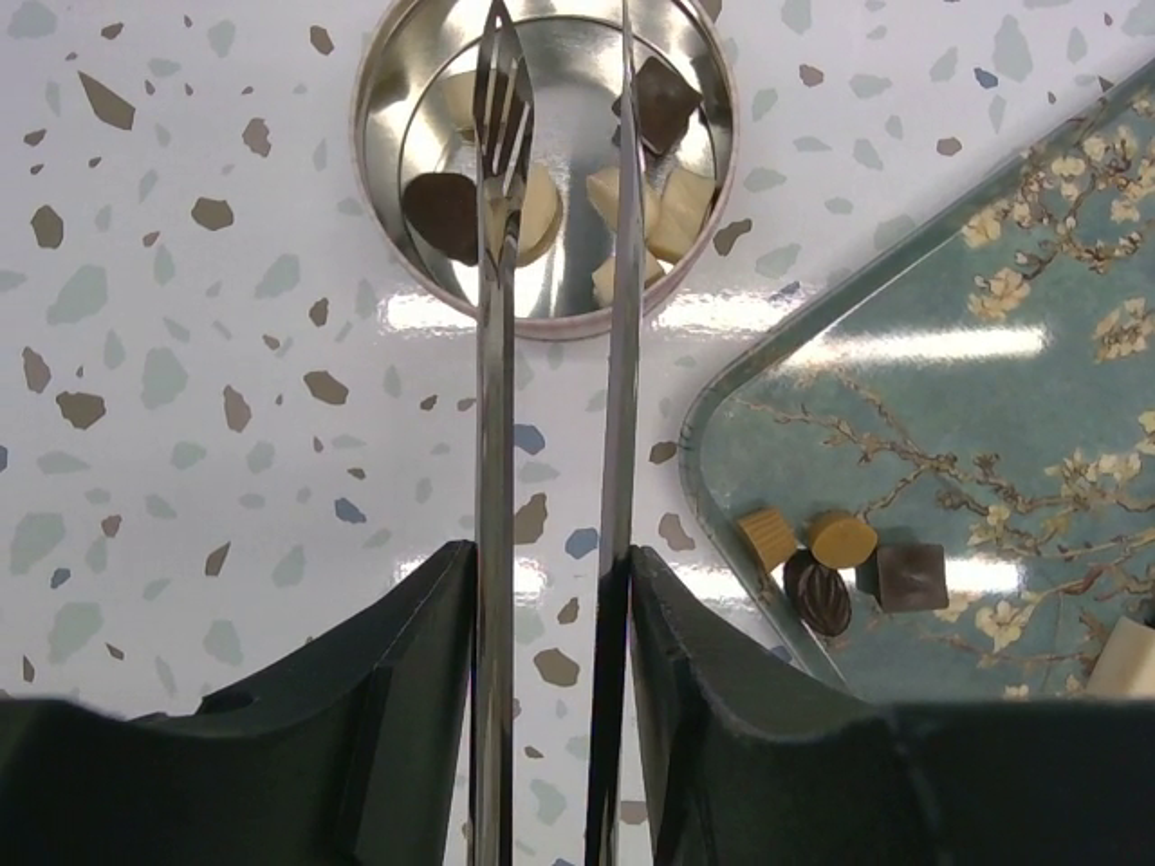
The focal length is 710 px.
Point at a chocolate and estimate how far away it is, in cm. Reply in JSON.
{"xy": [816, 590], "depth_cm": 28.6}
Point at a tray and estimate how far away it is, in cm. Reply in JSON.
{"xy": [960, 397], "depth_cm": 29.4}
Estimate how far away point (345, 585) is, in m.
0.31
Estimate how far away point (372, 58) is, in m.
0.24
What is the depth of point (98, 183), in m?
0.31
